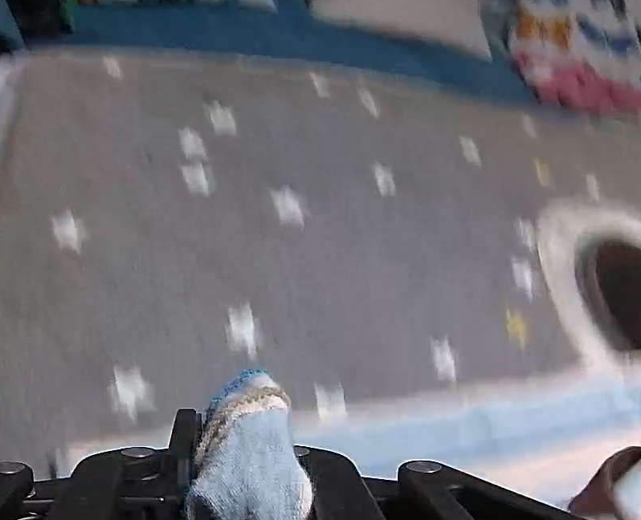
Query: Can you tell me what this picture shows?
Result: A slightly blurry view from above a black gripper holding a light blue fabric item, with a grey star-patterned textile spread out beyond it.
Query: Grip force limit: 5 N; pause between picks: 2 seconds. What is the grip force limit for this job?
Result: The grip force limit is 5 N.
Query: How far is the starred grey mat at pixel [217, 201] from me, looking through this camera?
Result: about 42.5 cm
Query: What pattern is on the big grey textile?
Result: Scattered stars, mostly white
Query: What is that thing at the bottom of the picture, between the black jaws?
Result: It's a light blue fabric item that looks like a sock, with a tan and white band.
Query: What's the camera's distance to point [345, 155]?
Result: about 51.7 cm
